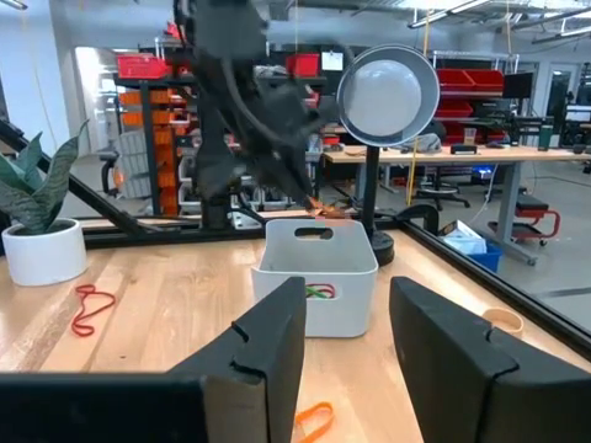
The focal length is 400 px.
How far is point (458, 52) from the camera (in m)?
5.027
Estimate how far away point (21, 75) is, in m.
4.509
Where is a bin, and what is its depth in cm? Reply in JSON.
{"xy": [334, 260], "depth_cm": 59.9}
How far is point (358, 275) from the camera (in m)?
0.407
